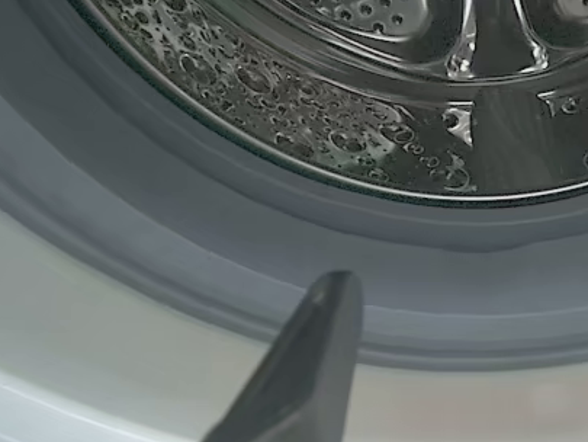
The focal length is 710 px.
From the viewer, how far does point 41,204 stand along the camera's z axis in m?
0.216

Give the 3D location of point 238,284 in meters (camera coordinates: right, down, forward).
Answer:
(-0.015, 0.020, 0.225)

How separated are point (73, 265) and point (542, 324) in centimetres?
14.2

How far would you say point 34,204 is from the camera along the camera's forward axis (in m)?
0.216

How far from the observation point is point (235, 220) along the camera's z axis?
9.22 inches

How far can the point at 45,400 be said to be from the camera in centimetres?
26.7

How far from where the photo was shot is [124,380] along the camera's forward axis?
0.860 feet

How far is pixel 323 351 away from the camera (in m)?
0.086

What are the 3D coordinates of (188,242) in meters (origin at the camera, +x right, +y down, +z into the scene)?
(-0.029, 0.007, 0.221)

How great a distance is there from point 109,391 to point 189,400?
0.026 metres

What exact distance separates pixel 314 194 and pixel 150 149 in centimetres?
5.6

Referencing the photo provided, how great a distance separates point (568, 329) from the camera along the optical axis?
0.694 feet

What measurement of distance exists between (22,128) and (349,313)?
135 millimetres

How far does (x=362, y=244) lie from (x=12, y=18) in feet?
0.392

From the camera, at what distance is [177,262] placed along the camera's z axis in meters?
0.223

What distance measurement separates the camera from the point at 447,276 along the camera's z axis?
23.2 centimetres

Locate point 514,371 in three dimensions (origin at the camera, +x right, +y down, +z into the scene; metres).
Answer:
(0.073, 0.052, 0.230)

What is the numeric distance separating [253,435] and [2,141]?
0.499 feet
